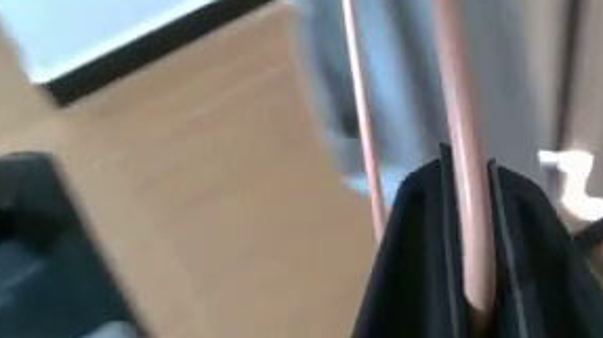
The camera is separated from the point at column 120, row 139 by 202 cm.
Between the point at column 209, row 271 and the point at column 259, row 137, the distance is 40 cm.
Seen from the camera, the point at column 177, row 7 lies at a depth of 218 cm.
The estimated depth of the point at column 194, row 202 from the camera is 178 cm.
Relative to the camera, the point at column 259, row 137 sits at a depth of 185 cm.
